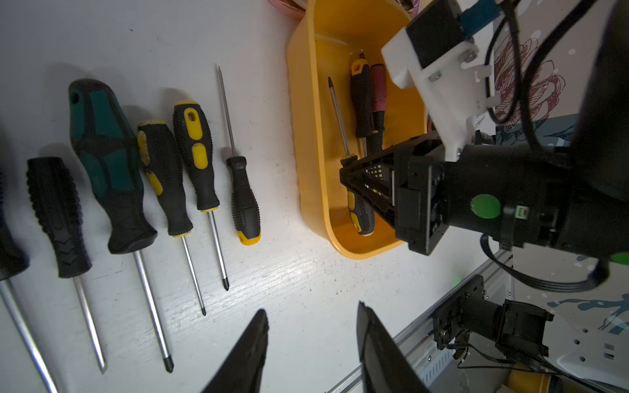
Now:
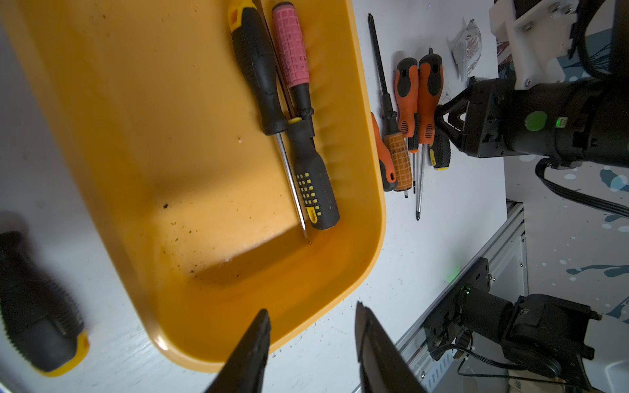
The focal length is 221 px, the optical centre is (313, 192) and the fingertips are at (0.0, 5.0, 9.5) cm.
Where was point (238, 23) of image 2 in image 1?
[359, 71]
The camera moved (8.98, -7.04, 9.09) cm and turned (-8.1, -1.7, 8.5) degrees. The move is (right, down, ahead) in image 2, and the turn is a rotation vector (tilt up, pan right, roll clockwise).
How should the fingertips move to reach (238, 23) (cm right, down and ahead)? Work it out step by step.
Same point in image 1: (359, 71)
Lens distortion: small
Corrected for the turn = (359, 71) rotated by (8.1, 1.7, -8.5) degrees = (348, 19)
Parallax in x = 348 - 238 = 110 px
Pixels from centre = 348 - 313 = 35 px
Depth = (focal length · move right - pixels from centre · move ahead) / parallax = (221 · 8.98 - 35 · 9.09) / 110 = (1984.58 - 318.15) / 110 = 1666.43 / 110 = 15.1 cm
Right of the camera ≈ -5.1 cm
Down from the camera ≈ -10.9 cm
Offset = (right, down, depth) - fingertips = (-5.1, -10.9, 15.1) - (0.0, 5.0, 9.5) = (-5.1, -15.9, 5.6) cm
Between the fingers? no
